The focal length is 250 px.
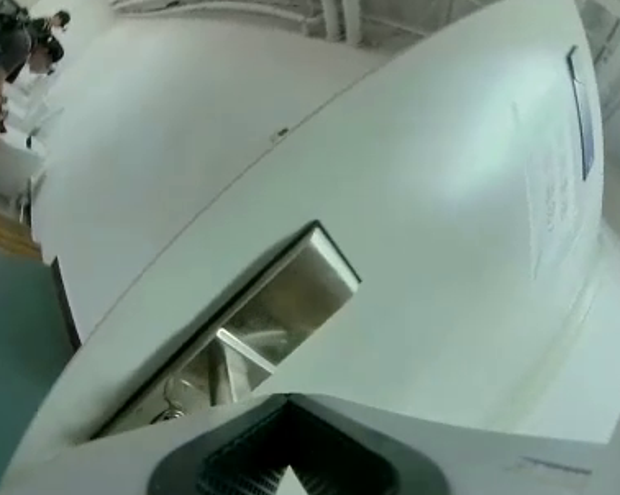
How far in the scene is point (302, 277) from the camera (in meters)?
0.165

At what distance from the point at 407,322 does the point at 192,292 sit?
0.200 metres

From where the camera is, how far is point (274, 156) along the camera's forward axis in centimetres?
14.5

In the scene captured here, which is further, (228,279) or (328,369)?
(328,369)

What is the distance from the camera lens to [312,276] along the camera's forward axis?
16.8 cm

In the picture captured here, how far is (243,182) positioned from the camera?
14.1 centimetres

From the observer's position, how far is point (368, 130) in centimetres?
16.9

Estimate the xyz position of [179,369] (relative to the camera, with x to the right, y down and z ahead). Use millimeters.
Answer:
(-89, 84, 143)

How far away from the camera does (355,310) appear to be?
0.663 ft

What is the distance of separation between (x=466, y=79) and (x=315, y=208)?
19.6cm

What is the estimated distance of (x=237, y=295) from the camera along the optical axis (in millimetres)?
152

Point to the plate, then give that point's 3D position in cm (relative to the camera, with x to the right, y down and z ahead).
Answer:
(268, 338), at (-2.9, 6.5, 16.7)

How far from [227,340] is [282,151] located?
12.7 cm

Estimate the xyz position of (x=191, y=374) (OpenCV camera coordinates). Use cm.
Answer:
(-8.3, 8.9, 14.7)

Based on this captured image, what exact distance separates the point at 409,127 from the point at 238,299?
0.596 ft

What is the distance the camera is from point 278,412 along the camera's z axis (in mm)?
87

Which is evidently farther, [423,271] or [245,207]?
[423,271]
